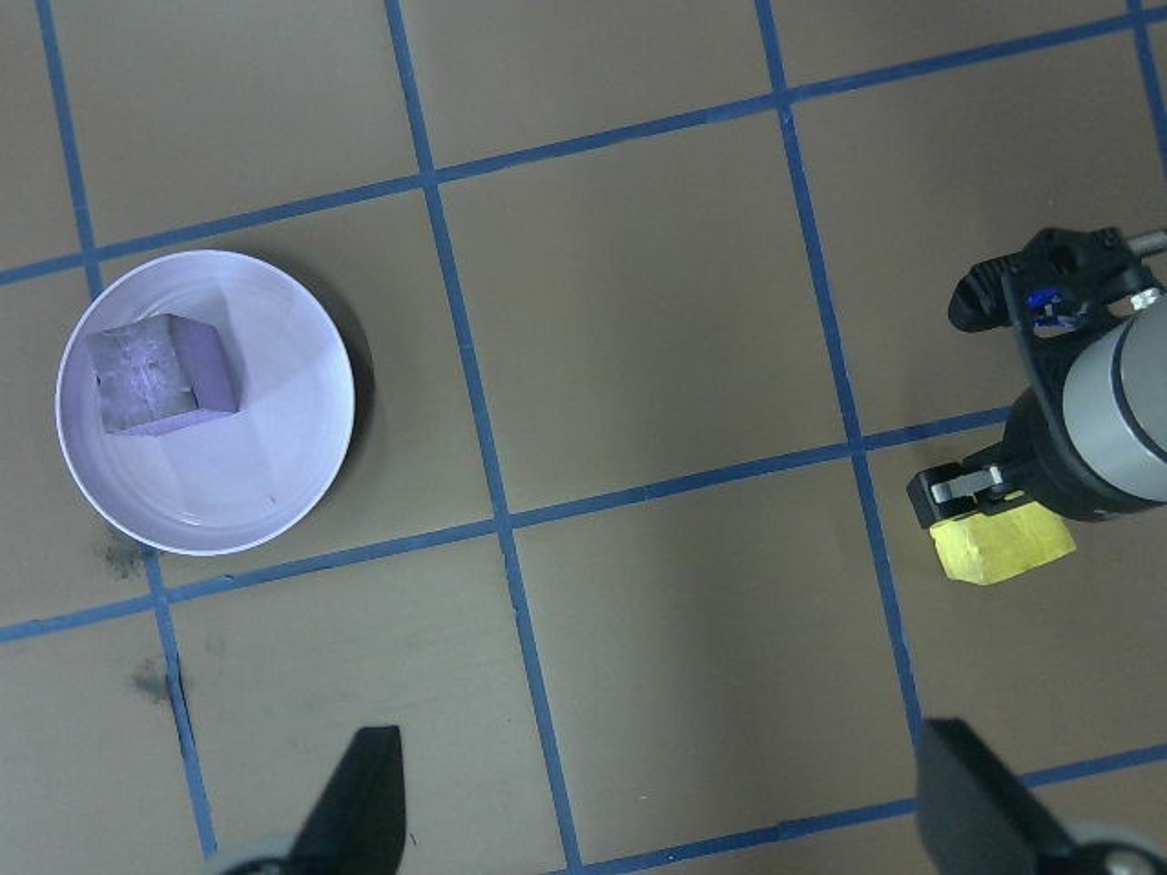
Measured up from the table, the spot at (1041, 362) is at 0.190 m.
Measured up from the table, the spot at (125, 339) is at 0.061 m.
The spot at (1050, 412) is 0.193 m above the table.
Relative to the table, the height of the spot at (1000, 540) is 0.061 m.
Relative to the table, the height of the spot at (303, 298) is 0.019 m.
